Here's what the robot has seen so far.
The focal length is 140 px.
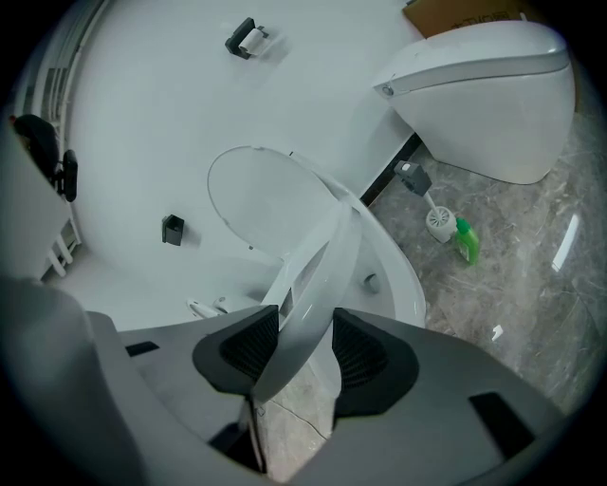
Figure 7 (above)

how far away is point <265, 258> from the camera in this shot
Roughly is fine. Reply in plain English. I'd estimate 104 cm.
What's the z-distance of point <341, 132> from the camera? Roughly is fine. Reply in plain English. About 62 cm from the camera.
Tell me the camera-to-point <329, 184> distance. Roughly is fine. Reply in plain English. It's about 43 cm away.
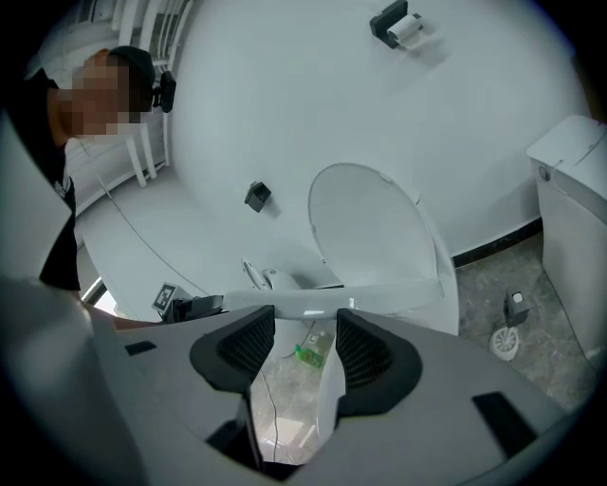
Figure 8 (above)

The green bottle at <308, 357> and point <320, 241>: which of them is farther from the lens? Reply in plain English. It's the green bottle at <308, 357>.
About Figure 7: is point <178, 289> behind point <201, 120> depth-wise Yep.
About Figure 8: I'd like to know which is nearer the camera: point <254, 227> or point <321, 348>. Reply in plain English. Looks like point <321, 348>.
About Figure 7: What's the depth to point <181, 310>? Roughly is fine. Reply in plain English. It's roughly 121 cm from the lens.
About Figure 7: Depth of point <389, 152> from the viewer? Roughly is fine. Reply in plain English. Close to 69 cm.
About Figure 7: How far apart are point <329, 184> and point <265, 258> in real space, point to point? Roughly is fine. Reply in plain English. My estimate is 79 cm.
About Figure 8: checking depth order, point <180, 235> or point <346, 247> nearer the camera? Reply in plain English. The closer one is point <346, 247>.
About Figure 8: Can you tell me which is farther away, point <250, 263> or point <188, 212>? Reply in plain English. I'd go with point <188, 212>.
